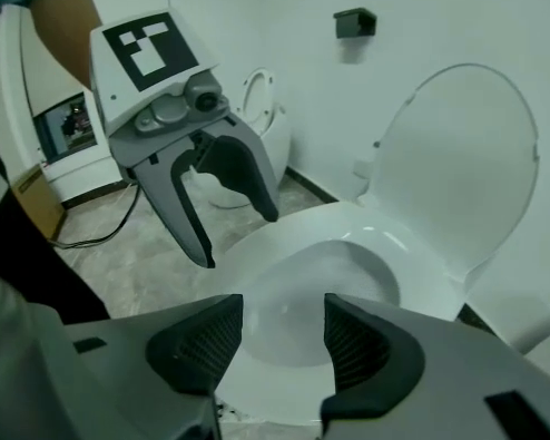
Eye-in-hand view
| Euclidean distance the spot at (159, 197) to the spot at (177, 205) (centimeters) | 1.3 |
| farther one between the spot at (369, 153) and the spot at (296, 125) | spot at (296, 125) |
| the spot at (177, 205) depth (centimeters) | 11.0 |
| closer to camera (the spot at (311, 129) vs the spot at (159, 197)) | spot at (159, 197) |
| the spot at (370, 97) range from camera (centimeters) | 57.3 |
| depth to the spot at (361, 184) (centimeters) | 79.9 |
